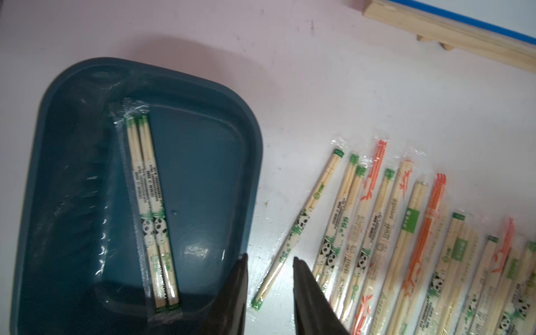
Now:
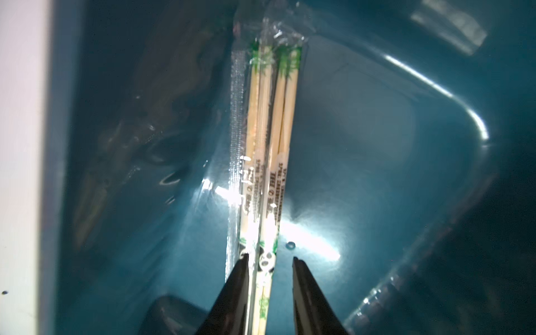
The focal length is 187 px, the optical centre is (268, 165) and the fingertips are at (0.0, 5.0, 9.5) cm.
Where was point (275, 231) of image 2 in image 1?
[159, 203]
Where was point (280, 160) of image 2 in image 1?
[150, 163]
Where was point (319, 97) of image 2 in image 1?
[162, 130]
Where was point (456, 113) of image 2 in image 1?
[223, 125]
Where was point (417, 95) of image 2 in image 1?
[204, 119]
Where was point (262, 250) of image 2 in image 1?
[155, 218]
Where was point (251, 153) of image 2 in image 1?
[134, 164]
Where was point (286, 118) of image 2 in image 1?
[148, 142]
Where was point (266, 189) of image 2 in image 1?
[146, 181]
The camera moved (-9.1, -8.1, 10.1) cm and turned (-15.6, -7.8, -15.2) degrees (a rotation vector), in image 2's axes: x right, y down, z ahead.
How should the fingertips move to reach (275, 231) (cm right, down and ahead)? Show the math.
In image 1: (159, 203)
Lens distortion: small
Corrected for the turn = (159, 203) rotated by (15.6, 7.8, 15.2) degrees = (191, 127)
Parallax in y = 127 - 231 = -104 px
Pixels from centre = 127 - 165 = -38 px
Depth = (focal length · move down - pixels from centre · move ahead) / parallax = (187 · (-8.1) - (-38) · 10.1) / (-104) = (-1514.7 - (-383.8)) / (-104) = -1130.9 / (-104) = 10.9 cm
Right of the camera ≈ 0.4 cm
Down from the camera ≈ 3.6 cm
Offset = (right, down, depth) - fingertips = (0.4, 3.6, 10.9) - (0.0, 5.0, 9.5) = (0.4, -1.4, 1.4) cm
Would the fingertips close on that exact spot? no
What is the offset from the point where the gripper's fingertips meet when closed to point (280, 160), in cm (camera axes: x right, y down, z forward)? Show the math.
In image 1: (150, 163)
Lens distortion: small
Corrected for the turn = (150, 163) rotated by (15.6, 7.8, 15.2) degrees = (188, 85)
Parallax in x = 188 - 280 = -92 px
Pixels from centre = 188 - 268 = -80 px
Depth = (focal length · move right - pixels from centre · move ahead) / parallax = (187 · (-9.1) - (-80) · 10.1) / (-92) = (-1701.7 - (-808)) / (-92) = -893.7 / (-92) = 9.7 cm
Right of the camera = (x - centre x) · depth / focal length = (280 - 268) · 9.7 / 187 = 0.6 cm
Down from the camera = (y - centre y) · depth / focal length = (160 - 165) · 9.7 / 187 = -0.3 cm
Offset = (right, down, depth) - fingertips = (0.6, -0.3, 9.7) - (0.0, 5.0, 9.5) = (0.6, -5.3, 0.2) cm
Would the fingertips close on that exact spot? no
